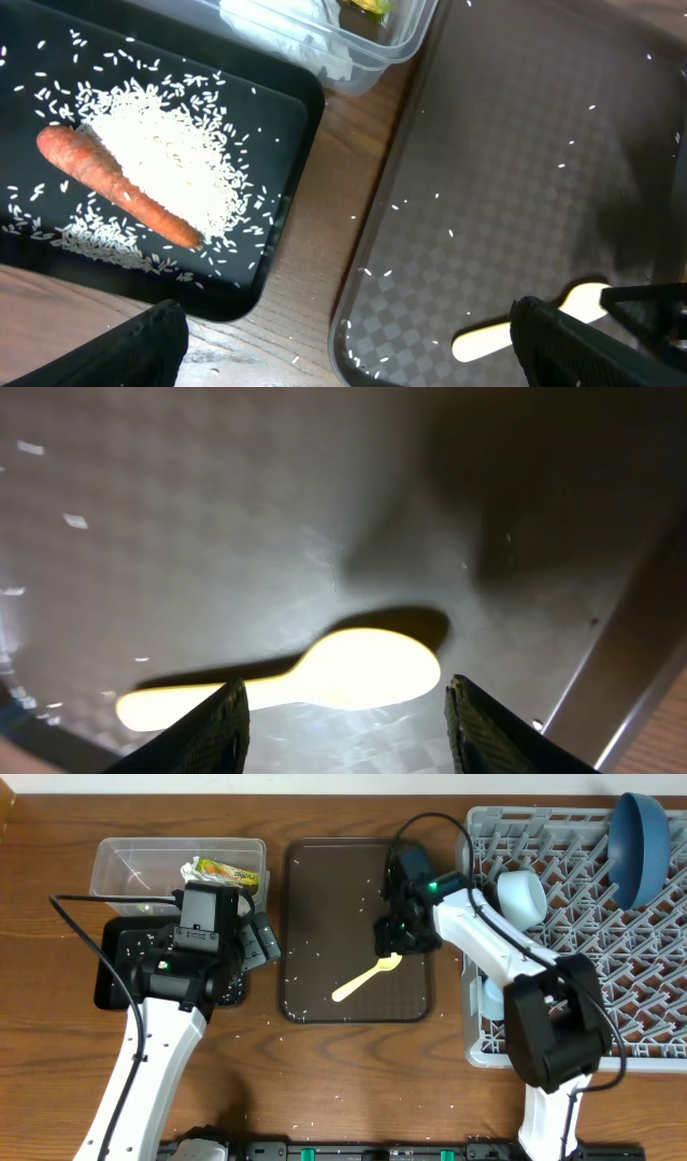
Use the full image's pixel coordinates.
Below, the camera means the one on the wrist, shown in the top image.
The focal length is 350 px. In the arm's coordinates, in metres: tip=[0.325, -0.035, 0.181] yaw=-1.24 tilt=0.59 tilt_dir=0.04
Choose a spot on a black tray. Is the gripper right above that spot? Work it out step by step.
Black tray: at (289, 119)
Spot straight below the gripper: (298, 260)
Gap right in the image ≈ -0.011 m
Gap up in the image ≈ 0.115 m
Image right, in the arm's axes = (cos(yaw), sin(yaw)) = (cos(-1.24), sin(-1.24)) = (0.325, -0.946)
Image up, in the arm's axes = (-sin(yaw), cos(yaw)) = (0.946, 0.325)
Move = gap right × image right + gap up × image up = -0.011 × (0.325, -0.946) + 0.115 × (0.946, 0.325) = (0.105, 0.048) m
Goal = tip + move = (0.325, -0.035) + (0.105, 0.048) = (0.430, 0.013) m
Length of the move = √(0.105² + 0.048²) = 0.115 m
Lined up (within 0.02 m)? 0.115 ≥ 0.02, so no
